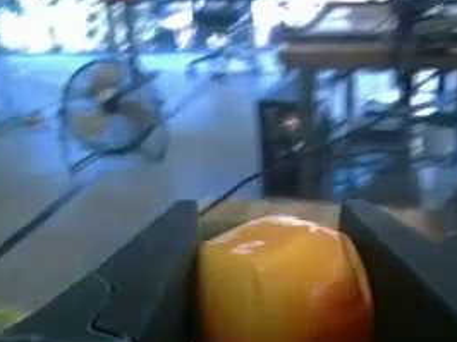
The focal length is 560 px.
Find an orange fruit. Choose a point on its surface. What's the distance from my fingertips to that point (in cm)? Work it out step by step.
Where the fingertips would meet: at (278, 226), depth ≈ 11.0 cm
Orange fruit: at (279, 305), depth ≈ 7.9 cm
Forward = object depth - fingertip depth = 7.9 - 11.0 = -3.1 cm
Right of the fingertips ≈ -0.3 cm
Down from the fingertips ≈ 0.6 cm
Total distance = √(forward² + right² + down²) = √((-3.1)² + (-0.3)² + 0.6²) = 3.2 cm
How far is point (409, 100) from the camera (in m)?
2.937
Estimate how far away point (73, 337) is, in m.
0.057
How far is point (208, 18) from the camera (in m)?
4.482
